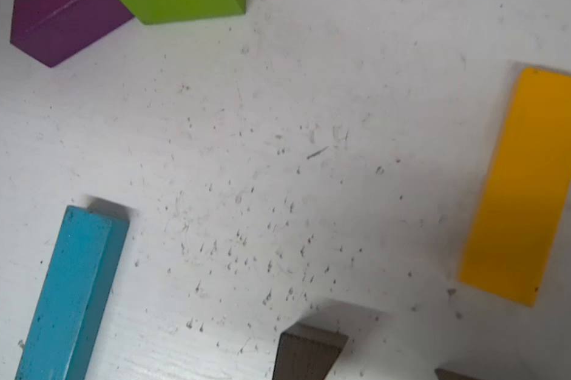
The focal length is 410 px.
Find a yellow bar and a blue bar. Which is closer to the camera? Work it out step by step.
Yellow bar: at (529, 180), depth ≈ 16.7 cm
Blue bar: at (92, 235), depth ≈ 20.8 cm
Depths: 16.7 < 20.8
Answer: yellow bar
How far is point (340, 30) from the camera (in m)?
0.21
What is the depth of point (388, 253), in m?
0.19
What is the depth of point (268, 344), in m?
0.20
